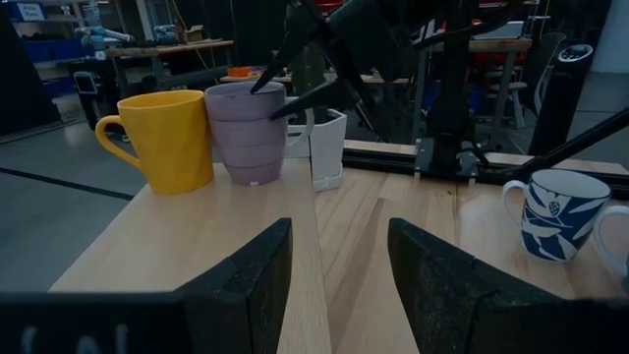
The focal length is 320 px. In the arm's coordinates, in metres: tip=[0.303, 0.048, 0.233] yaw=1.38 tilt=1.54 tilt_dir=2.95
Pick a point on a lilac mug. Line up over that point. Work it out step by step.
Lilac mug: pixel (246, 133)
Where the gripper would land: below the image
Offset right in the image ≈ -0.082 m
Offset up in the image ≈ 0.218 m
Image right, in the arm's axes = (cos(yaw), sin(yaw)) = (cos(1.38), sin(1.38)) = (0.190, 0.982)
Image up, in the arm's axes = (-sin(yaw), cos(yaw)) = (-0.982, 0.190)
Move = offset right · image right + offset up · image up = -0.082 · (0.190, 0.982) + 0.218 · (-0.982, 0.190) = (-0.230, -0.039) m
Goal = tip + move = (0.303, 0.048) + (-0.230, -0.039) = (0.073, 0.009) m
Length of the move = √((-0.230)² + (-0.039)²) = 0.233 m
Lined up before moving (within 0.02 m)? 0.233 ≥ 0.02, so no
